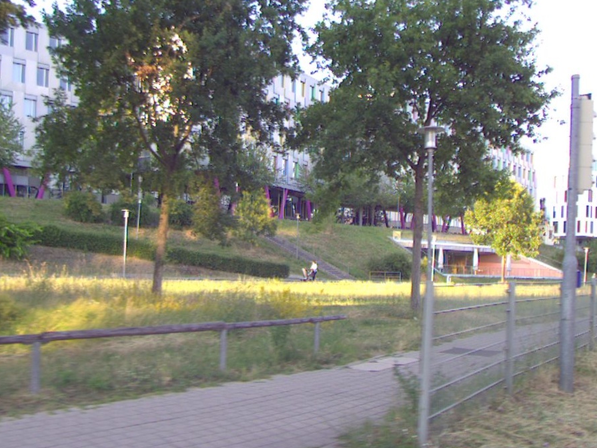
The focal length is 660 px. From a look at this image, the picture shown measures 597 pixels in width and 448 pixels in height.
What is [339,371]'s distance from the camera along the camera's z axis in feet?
27.8

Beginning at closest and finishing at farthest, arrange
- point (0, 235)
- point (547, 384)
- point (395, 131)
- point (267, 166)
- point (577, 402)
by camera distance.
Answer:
point (577, 402)
point (547, 384)
point (395, 131)
point (0, 235)
point (267, 166)

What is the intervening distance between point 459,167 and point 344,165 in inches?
169

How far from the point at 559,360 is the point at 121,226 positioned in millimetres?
51625

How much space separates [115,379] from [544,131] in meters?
15.4

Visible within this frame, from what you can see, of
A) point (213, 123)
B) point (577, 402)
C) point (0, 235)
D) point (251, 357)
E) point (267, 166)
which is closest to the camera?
point (577, 402)

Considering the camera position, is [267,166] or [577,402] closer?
[577,402]

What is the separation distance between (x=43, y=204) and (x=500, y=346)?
54.5 meters

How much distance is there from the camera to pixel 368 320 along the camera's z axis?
15.6 meters

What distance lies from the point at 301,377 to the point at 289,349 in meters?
1.66

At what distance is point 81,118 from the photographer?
17.4 meters

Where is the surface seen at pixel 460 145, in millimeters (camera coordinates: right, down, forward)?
(4775, -2218, 19950)

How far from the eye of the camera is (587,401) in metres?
7.22

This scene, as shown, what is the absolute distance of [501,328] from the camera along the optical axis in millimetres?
7216

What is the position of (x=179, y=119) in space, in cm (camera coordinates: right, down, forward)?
(-302, -252, 1658)

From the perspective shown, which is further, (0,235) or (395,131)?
(0,235)

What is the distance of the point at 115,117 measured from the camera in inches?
689

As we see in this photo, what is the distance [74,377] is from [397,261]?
6137cm

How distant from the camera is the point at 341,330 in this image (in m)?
13.2

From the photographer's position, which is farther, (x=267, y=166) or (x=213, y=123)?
(x=267, y=166)

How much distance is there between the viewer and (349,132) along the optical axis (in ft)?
64.7

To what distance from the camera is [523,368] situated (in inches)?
309

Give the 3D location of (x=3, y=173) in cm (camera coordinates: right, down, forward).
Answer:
(-3368, -555, 7395)
